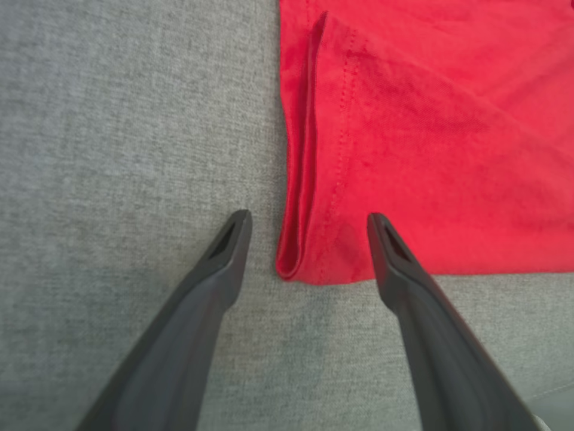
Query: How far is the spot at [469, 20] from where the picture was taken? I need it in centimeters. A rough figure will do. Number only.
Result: 15
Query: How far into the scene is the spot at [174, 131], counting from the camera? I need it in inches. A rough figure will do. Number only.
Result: 4
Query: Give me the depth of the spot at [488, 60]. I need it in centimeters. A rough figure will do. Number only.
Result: 16
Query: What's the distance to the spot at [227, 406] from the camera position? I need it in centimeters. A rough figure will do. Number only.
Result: 10
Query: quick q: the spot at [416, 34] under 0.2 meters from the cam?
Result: yes
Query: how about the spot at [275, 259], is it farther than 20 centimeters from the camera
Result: no
